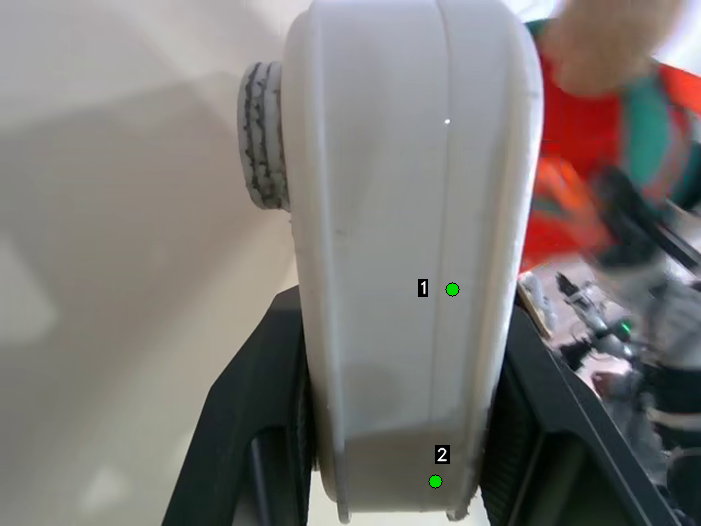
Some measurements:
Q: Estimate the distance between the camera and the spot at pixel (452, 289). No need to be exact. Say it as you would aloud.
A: Fifty-eight millimetres
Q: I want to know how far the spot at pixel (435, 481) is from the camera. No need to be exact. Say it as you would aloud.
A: Sixty-nine millimetres
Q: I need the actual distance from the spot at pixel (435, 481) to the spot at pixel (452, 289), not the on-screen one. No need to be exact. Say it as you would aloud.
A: Thirty-three millimetres
